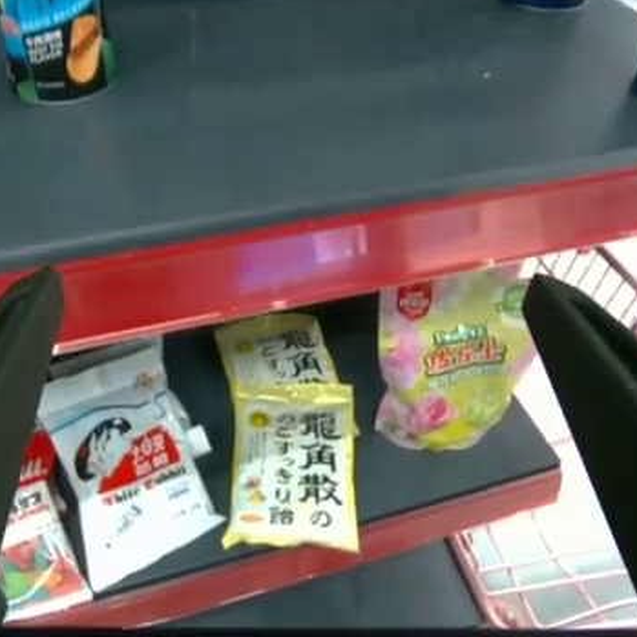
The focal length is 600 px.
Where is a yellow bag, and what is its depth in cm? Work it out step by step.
Pixel: (291, 444)
Opposite edges: (234, 463), (352, 468)
Size in pixels = sqrt((352 - 234)**2 + (468 - 463)**2) = 118 px
Physical size ~ 12.3 cm
Distance from the camera = focal length * physical size / size in pixels = 600 * 12.3 / 118 = 62.5 cm
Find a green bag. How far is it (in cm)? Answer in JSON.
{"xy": [457, 362], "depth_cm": 59.6}
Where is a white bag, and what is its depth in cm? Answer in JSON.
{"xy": [117, 464], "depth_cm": 60.4}
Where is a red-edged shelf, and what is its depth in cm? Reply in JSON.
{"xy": [307, 145], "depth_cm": 32.4}
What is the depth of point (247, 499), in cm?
59.9
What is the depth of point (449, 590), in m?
0.944
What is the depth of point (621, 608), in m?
0.932
